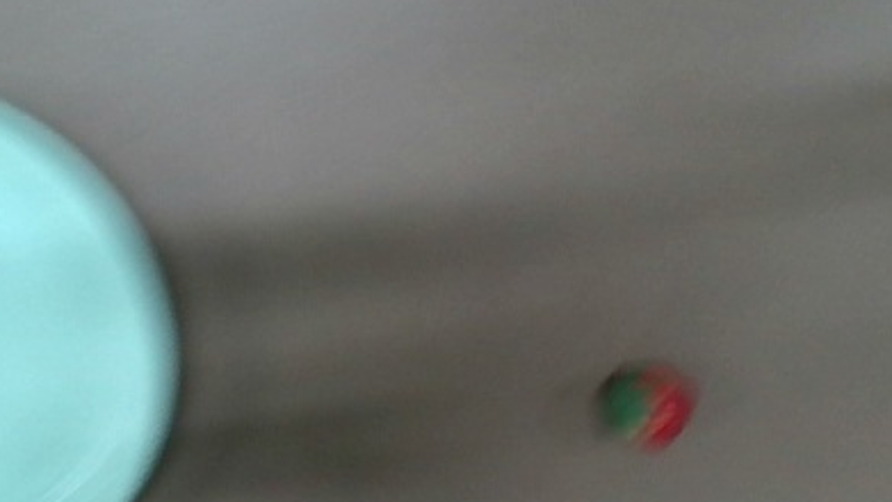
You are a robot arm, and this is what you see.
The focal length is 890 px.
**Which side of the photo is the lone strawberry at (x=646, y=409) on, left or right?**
right

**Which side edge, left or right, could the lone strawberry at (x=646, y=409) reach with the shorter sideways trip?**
right

